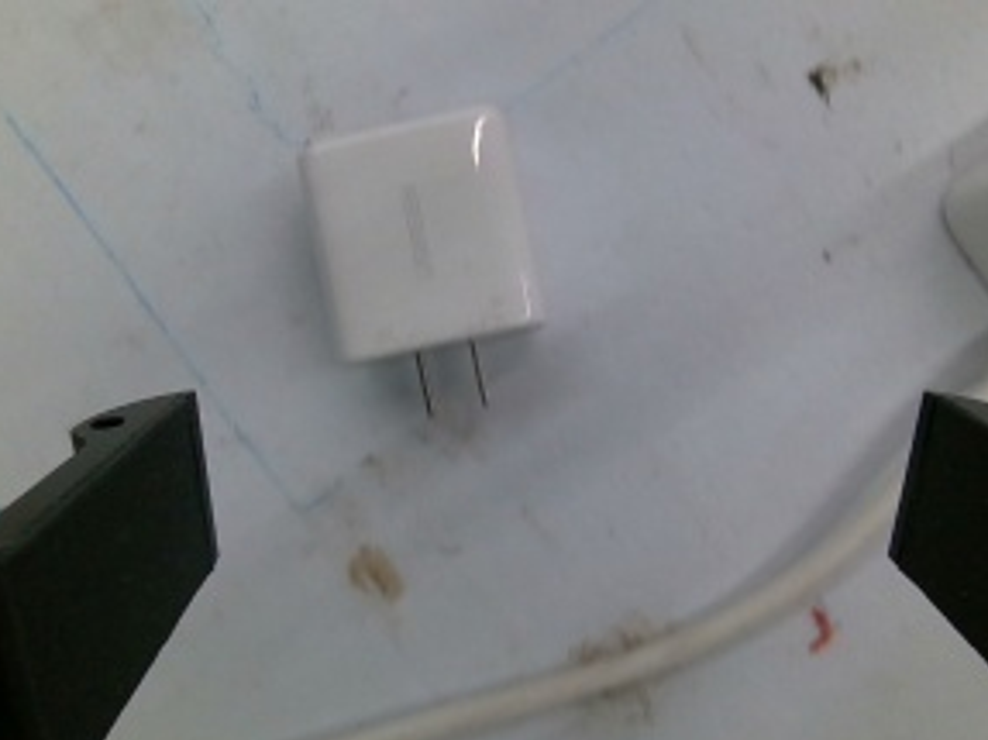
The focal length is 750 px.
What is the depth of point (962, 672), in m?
0.186
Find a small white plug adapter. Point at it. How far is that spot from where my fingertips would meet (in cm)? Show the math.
Where the fingertips would meet: pixel (549, 462), depth ≈ 11.4 cm
Small white plug adapter: pixel (425, 235), depth ≈ 15.9 cm
Ahead = object depth − fingertip depth = 15.9 − 11.4 = 4.5 cm
Right of the fingertips ≈ -2.2 cm
Down from the fingertips ≈ -4.5 cm
Total distance = √(ahead² + right² + down²) = √(4.5² + (-2.2)² + (-4.5)²) = 6.7 cm
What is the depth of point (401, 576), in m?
0.189
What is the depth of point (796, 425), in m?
0.185
